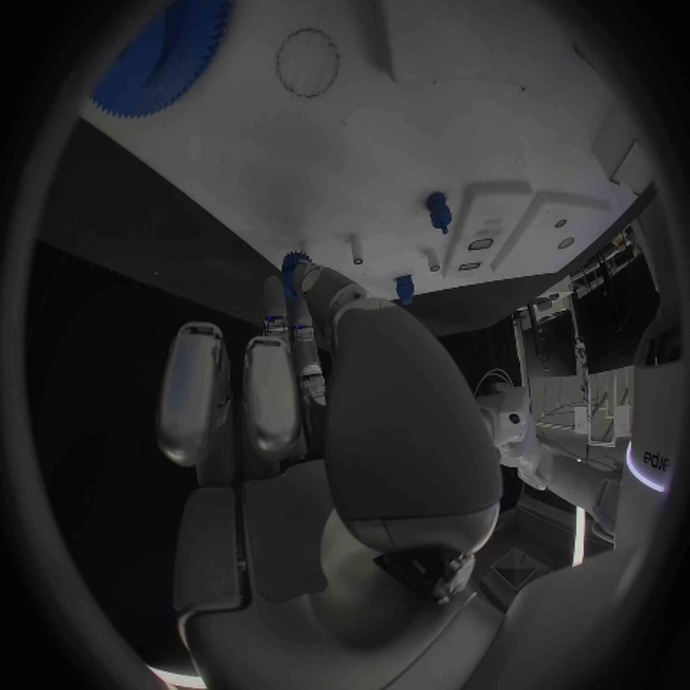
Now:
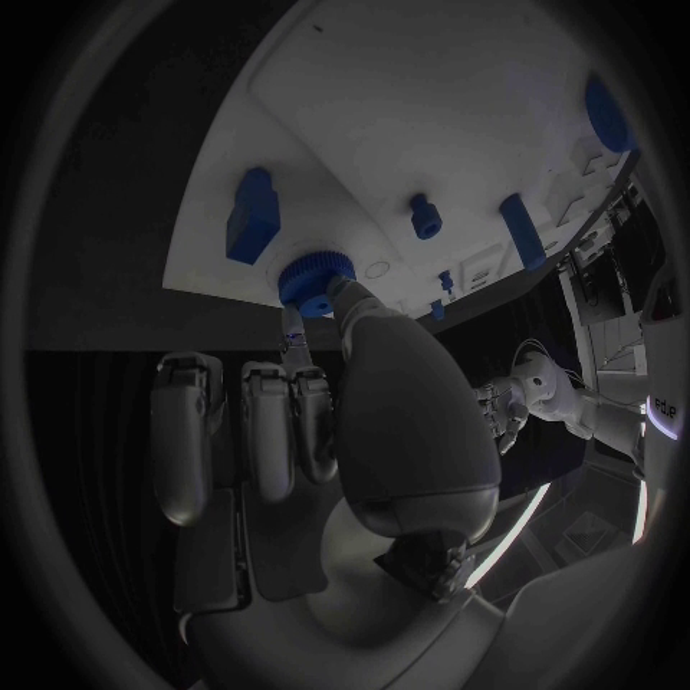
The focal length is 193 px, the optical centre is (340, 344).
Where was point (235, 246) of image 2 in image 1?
moved
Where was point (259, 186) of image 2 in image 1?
moved
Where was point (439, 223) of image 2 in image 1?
moved
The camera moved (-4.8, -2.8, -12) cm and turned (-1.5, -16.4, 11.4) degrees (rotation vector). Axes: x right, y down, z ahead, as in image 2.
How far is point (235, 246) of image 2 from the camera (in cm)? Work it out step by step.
In image 1: it moved, so can't triangulate
Depth ≈ 6.1 cm
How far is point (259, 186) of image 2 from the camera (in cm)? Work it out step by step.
In image 1: it moved, so can't triangulate
Depth ≈ 5.8 cm
